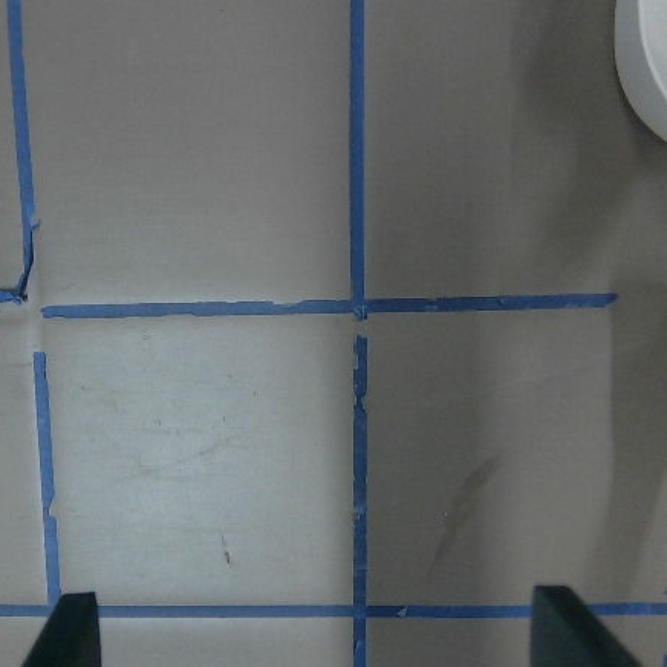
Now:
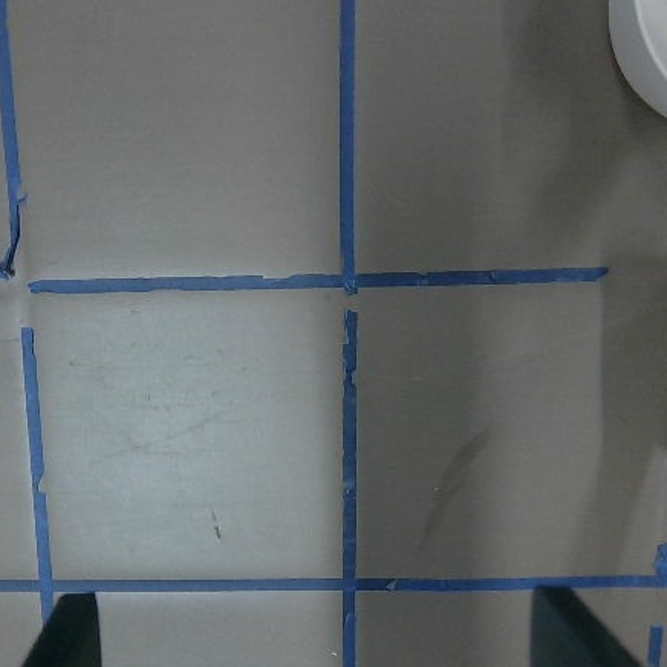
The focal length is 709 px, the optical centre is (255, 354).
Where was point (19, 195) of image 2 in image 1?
[32, 221]
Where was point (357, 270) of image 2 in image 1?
[366, 295]
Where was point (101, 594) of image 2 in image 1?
[110, 619]
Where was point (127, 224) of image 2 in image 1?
[139, 250]
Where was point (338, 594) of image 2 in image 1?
[349, 621]
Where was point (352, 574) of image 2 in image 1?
[363, 601]
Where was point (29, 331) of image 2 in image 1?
[42, 355]
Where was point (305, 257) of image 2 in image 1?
[315, 283]
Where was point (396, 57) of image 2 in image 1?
[406, 87]
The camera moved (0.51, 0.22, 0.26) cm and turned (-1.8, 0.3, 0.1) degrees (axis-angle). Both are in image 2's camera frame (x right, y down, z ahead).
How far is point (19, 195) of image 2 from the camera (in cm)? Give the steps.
Same point in image 1: (32, 221)
Lens distortion: small
With the camera's turn undone = (32, 221) rotated by (1.8, -0.3, -0.1) degrees = (26, 198)
Parallax in x = 26 - 19 = 7 px, too small to triangulate
Estimated depth ≈ 51.3 cm
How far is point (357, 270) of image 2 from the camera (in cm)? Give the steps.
Same point in image 1: (366, 295)
Lens distortion: small
With the camera's turn undone = (366, 295) rotated by (1.8, -0.3, -0.1) degrees = (362, 272)
Parallax in x = 362 - 357 = 5 px, too small to triangulate
Estimated depth ≈ 51.4 cm
